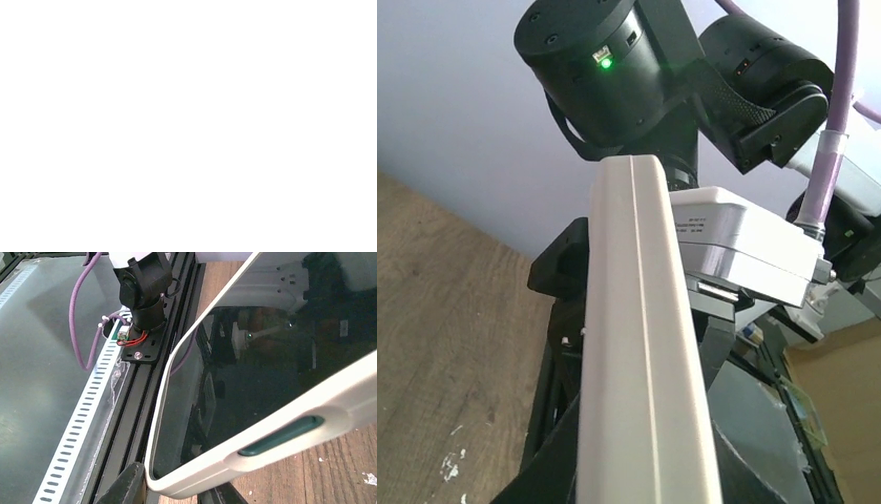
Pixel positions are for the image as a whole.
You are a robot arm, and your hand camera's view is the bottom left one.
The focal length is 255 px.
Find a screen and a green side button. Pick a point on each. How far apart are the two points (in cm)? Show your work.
Screen: pixel (273, 367), depth: about 5.8 cm
Green side button: pixel (279, 435), depth: about 4.9 cm
Difference across the image: about 1.4 cm
Depth difference = 5.8 - 4.9 = 0.9 cm
Total distance = sqrt(difference across the image^2 + depth difference^2) = sqrt(1.4^2 + 0.9^2) = 1.7 cm
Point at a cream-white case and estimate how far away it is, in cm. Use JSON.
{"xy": [221, 461], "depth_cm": 5.6}
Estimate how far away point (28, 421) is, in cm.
42.7
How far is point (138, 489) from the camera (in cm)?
7.5
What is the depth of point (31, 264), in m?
0.766
